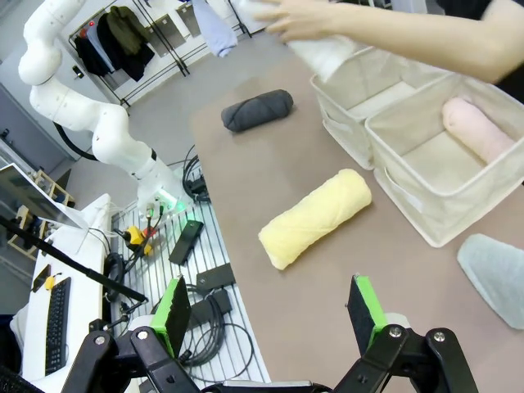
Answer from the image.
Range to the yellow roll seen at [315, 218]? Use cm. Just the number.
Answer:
51.8
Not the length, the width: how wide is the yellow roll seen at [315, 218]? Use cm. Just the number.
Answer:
7.6
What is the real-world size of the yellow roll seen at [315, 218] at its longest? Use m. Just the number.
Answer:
0.218
